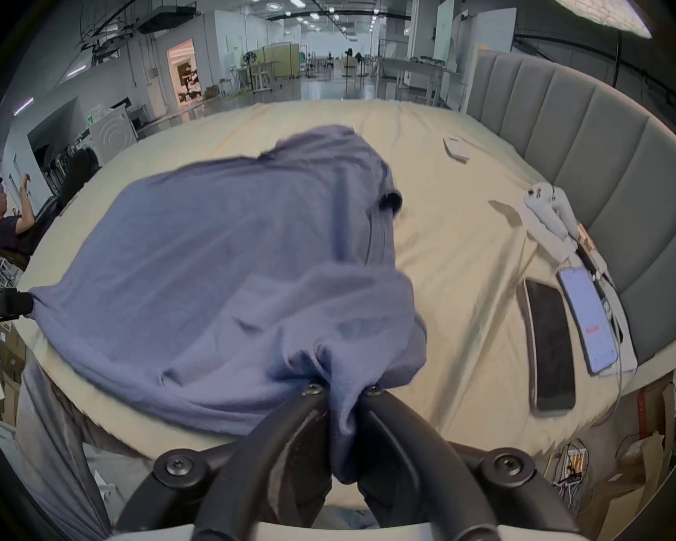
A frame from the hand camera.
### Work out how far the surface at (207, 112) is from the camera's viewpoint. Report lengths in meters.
About 3.35 meters.

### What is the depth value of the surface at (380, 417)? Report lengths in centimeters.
About 7 centimeters.

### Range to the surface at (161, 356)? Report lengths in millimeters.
About 163 millimeters.

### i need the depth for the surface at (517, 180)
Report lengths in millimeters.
About 375 millimeters.

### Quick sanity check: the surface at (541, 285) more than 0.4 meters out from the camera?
Nope.

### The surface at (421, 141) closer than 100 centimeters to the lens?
Yep.

